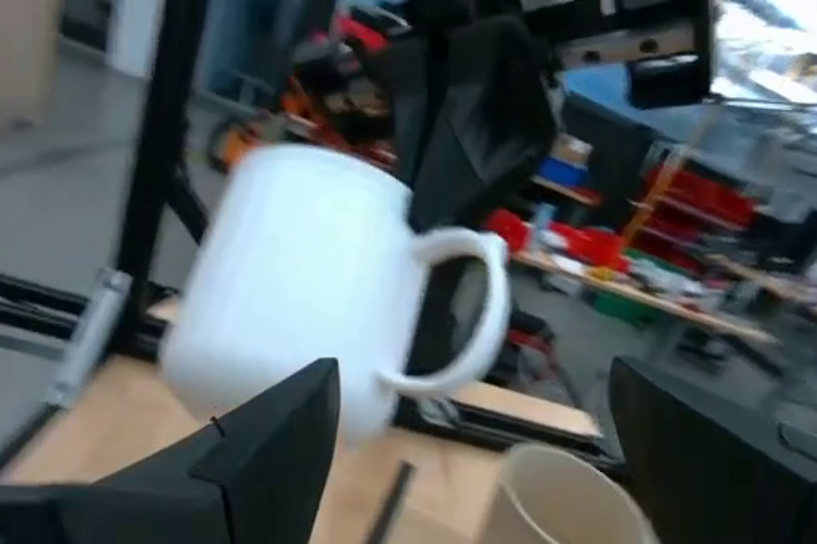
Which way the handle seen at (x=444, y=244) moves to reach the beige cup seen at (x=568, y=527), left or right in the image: right.
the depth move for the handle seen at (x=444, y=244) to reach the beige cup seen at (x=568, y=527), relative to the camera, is farther
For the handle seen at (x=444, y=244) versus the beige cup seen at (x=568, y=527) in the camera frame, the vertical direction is up.
